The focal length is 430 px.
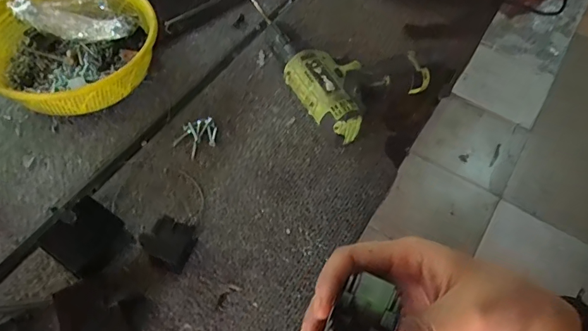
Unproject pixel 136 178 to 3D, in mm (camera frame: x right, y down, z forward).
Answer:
(-168, 14, 464)

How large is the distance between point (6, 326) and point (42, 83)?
0.272 meters

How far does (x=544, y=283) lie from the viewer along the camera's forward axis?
1528 millimetres

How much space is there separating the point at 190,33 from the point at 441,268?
0.478 meters

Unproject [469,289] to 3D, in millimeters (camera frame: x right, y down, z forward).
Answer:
(97, 68, 234)

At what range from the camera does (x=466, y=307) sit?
22.7 cm

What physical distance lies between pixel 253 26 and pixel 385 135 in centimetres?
24.2

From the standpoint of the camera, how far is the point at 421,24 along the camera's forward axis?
61.8 cm

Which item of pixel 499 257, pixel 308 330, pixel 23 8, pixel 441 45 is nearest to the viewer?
pixel 308 330

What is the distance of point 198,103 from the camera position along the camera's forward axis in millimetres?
520

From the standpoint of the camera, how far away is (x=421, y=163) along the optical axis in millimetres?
1681

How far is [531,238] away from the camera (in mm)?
1568

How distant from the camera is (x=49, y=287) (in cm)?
39.8

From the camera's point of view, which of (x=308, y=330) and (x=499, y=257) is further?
(x=499, y=257)

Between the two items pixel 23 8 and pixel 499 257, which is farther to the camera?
pixel 499 257

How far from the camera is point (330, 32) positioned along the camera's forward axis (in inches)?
24.11

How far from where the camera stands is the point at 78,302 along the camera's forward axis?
35.6 centimetres

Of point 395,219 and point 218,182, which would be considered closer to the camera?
point 218,182

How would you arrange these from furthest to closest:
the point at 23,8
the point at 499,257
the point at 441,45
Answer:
the point at 499,257 > the point at 441,45 > the point at 23,8

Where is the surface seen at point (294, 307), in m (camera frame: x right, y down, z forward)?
(0.001, 0.134, 0.404)

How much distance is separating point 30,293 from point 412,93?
1.520ft

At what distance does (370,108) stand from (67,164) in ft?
1.130

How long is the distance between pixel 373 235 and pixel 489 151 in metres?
0.683
